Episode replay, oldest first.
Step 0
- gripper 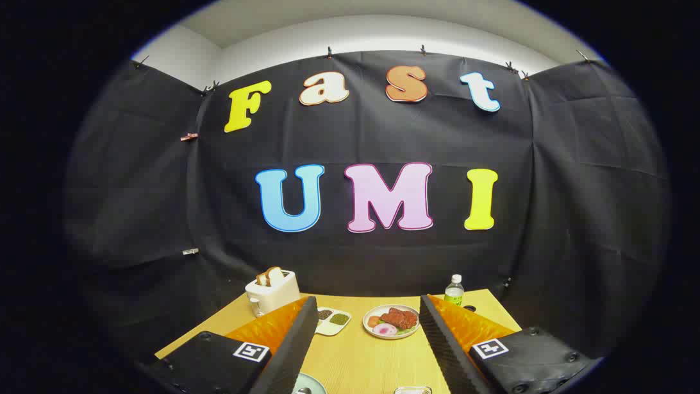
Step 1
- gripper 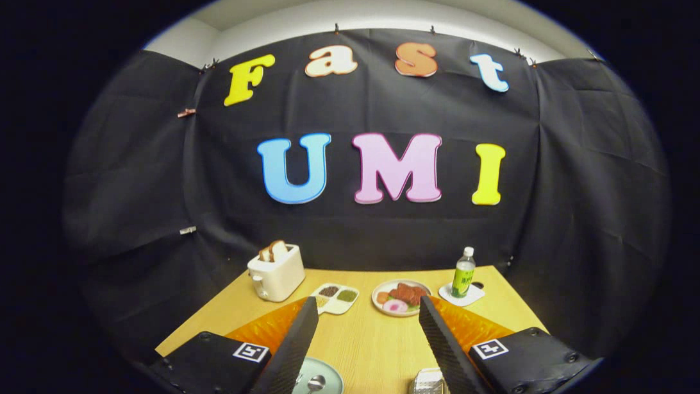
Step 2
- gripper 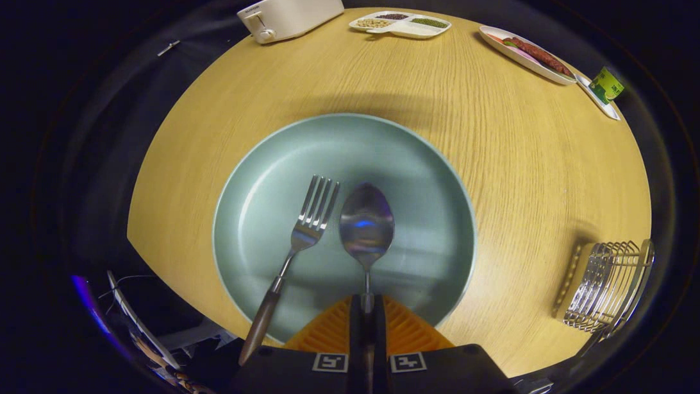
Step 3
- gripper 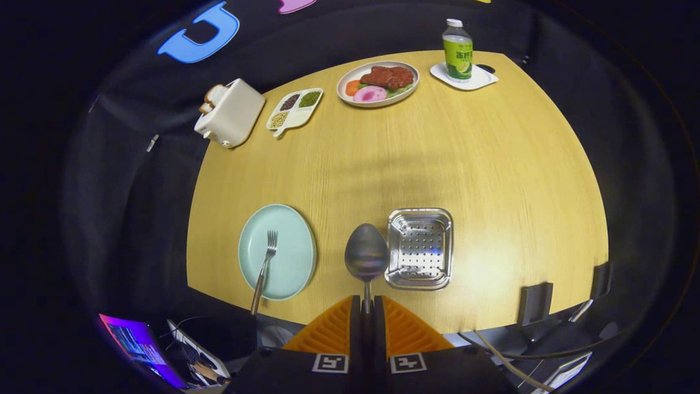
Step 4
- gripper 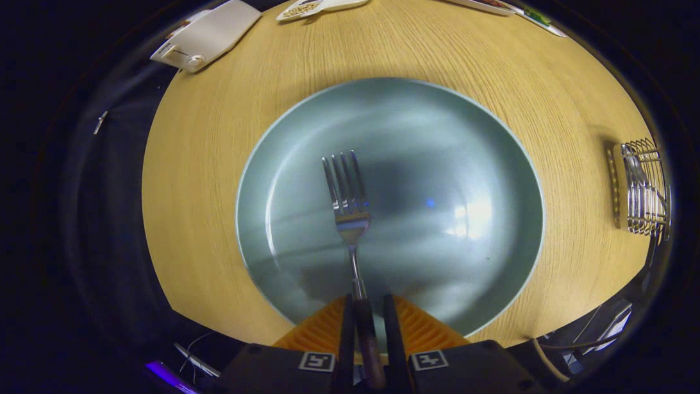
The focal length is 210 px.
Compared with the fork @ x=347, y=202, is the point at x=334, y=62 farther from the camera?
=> Yes
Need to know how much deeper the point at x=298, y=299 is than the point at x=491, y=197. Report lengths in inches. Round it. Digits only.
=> 1
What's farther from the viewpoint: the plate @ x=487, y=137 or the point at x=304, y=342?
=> plate @ x=487, y=137
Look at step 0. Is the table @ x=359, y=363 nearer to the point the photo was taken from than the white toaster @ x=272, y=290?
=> Yes
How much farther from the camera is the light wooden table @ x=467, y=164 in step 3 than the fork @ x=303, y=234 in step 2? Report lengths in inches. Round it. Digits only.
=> 6
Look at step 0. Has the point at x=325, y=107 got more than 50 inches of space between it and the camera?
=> No
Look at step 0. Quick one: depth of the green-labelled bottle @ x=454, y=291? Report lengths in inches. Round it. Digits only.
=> 21
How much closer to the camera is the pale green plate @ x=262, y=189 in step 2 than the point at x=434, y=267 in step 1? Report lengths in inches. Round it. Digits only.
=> 28
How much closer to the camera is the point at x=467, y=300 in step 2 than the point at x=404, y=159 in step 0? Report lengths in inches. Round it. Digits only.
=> 29
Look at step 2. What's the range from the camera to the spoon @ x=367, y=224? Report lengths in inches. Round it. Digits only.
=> 6
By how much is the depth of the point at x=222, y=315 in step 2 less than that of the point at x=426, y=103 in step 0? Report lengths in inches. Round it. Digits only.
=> 27
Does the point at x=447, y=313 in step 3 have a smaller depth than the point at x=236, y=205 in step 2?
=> No
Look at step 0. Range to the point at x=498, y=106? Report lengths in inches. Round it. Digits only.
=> 31
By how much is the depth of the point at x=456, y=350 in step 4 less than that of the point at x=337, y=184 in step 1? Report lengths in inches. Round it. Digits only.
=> 33
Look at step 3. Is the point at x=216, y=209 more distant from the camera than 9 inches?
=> Yes
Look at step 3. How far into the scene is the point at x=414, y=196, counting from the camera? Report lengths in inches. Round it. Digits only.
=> 13
